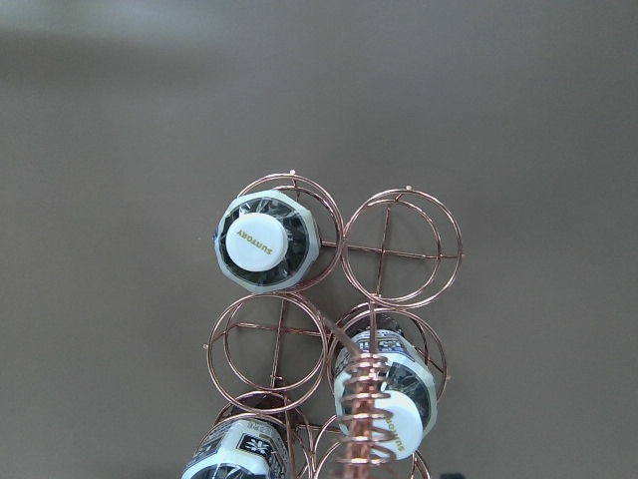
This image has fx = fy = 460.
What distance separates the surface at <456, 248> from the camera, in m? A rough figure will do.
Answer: Looks like 0.45 m.
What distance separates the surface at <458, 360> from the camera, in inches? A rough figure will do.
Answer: Its depth is about 17 in.
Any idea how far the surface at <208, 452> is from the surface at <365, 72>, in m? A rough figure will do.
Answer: It's about 0.36 m.
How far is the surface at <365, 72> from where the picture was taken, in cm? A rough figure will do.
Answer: Its depth is about 45 cm.
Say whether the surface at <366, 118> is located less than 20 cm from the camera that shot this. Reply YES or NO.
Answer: NO.
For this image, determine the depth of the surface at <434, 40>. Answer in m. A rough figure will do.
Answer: It's 0.45 m away.
